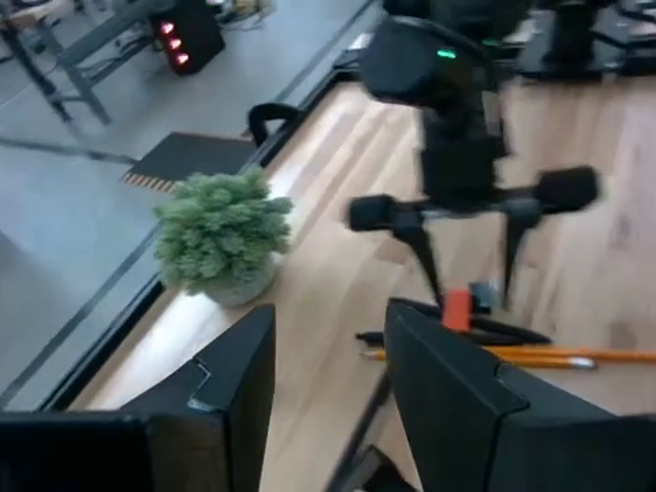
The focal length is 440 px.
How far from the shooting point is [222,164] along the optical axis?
94.44 inches

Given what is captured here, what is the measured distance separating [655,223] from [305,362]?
1.165 feet

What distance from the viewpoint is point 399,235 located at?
350 mm

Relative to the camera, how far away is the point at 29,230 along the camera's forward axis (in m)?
2.528

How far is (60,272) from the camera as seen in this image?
2158 mm

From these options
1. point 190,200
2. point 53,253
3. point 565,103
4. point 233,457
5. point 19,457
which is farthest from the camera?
point 53,253

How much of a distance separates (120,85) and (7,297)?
7.512 ft

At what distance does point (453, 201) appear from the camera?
34.0 cm

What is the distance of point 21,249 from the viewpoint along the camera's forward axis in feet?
7.912

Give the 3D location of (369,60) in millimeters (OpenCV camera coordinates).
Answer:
(25, -114, 274)

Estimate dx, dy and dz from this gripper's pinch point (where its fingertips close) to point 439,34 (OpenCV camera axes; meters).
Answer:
(0.063, -0.146, 0.159)

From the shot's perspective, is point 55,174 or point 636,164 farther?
point 55,174

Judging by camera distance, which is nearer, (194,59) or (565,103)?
(565,103)

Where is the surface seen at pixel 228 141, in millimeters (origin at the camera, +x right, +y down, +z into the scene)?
(-580, -608, 2547)

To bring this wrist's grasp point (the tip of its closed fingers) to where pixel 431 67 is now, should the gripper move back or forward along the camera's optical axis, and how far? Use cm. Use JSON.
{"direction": "forward", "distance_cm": 15.6}

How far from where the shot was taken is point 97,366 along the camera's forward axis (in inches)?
19.07

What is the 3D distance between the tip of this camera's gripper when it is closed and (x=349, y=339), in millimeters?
330

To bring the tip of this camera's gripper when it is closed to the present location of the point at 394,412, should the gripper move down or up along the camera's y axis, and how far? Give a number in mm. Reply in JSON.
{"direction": "down", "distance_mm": 119}

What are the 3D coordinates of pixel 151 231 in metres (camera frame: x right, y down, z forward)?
(-0.892, -0.072, 2.170)

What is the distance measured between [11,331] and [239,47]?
105.49 inches

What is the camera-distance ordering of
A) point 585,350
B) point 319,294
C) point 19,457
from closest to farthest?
point 19,457 < point 585,350 < point 319,294

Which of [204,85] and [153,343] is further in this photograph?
[204,85]

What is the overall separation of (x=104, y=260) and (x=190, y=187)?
1952 mm

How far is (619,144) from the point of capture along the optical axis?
51.8 centimetres

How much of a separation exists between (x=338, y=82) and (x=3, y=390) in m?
1.858

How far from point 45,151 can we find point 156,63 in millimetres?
1242

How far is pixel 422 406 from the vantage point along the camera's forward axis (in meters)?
0.083
